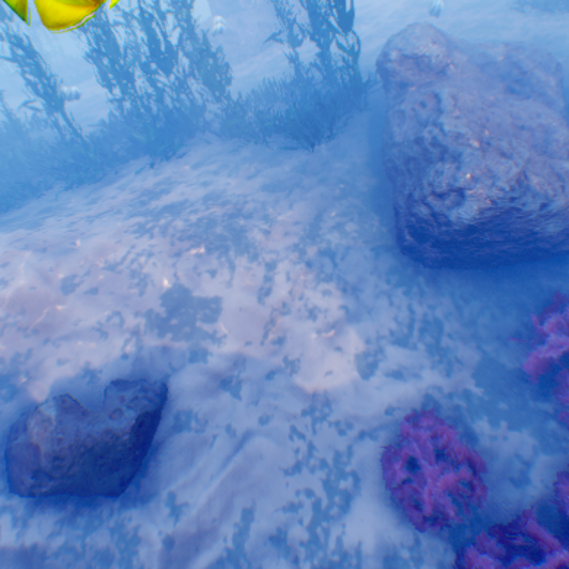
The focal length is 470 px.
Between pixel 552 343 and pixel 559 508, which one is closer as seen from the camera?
pixel 559 508

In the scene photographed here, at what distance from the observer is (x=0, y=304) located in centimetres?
863

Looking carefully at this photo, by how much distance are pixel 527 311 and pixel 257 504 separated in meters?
5.07

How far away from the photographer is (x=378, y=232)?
9.38m

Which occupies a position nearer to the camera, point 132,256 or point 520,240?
point 520,240

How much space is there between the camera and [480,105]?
31.1 feet

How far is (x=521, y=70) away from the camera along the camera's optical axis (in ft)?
33.4

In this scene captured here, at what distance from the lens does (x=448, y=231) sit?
26.6ft

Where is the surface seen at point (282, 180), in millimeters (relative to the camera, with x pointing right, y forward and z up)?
(-53, 10731, 2508)

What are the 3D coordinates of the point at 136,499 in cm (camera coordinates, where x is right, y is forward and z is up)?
(-213, 718, -302)

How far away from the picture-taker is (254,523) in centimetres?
680

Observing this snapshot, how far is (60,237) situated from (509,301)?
29.2ft

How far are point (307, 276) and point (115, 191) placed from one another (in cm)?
693

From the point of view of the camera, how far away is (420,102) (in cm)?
951

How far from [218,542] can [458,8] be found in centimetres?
1958

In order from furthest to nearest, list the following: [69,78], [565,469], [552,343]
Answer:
[69,78]
[552,343]
[565,469]

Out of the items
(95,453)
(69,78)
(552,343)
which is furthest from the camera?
(69,78)

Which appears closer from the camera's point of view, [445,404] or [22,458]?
[22,458]

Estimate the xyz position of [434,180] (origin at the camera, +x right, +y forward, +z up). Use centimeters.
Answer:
(263, 807, 188)

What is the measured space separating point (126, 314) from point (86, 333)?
734 millimetres

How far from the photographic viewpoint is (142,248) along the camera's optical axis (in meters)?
9.47

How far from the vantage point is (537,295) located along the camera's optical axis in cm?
827

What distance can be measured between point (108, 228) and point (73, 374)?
3344 millimetres
